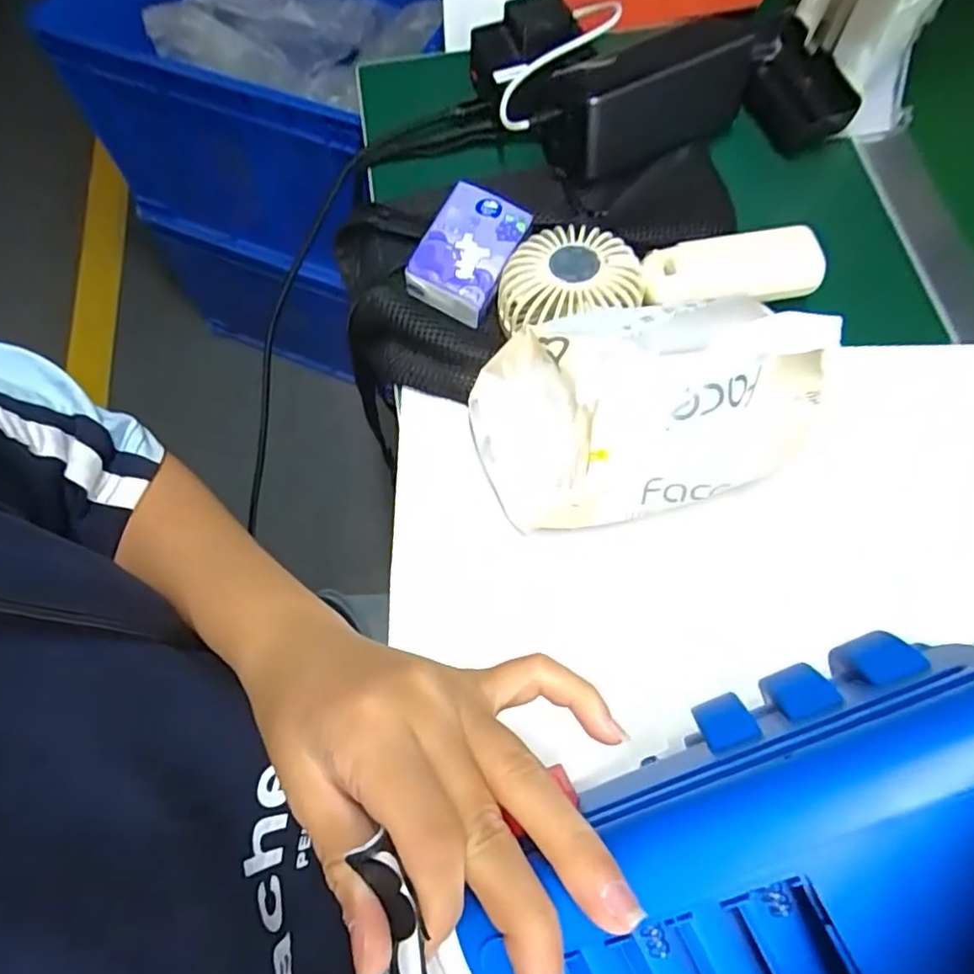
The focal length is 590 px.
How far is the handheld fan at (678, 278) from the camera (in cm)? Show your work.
Endpoints: (498, 286), (820, 243)
True size ≈ 20.5 cm
Size in pixels = √((820 - 498)² + (286 - 243)²) = 325 px
Depth = focal length · true size / size in pixels = 590 · 20.5 / 325 = 37.2 cm
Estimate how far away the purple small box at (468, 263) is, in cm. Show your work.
Endpoints: (496, 194), (436, 310)
True size ≈ 8.3 cm
Size in pixels = √((496 - 436)² + (310 - 194)²) = 131 px
Depth = focal length · true size / size in pixels = 590 · 8.3 / 131 = 37.4 cm
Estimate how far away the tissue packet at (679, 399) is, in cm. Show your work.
Endpoints: (469, 420), (839, 345)
True size ≈ 19.4 cm
Size in pixels = √((839 - 469)² + (420 - 345)²) = 378 px
Depth = focal length · true size / size in pixels = 590 · 19.4 / 378 = 30.3 cm
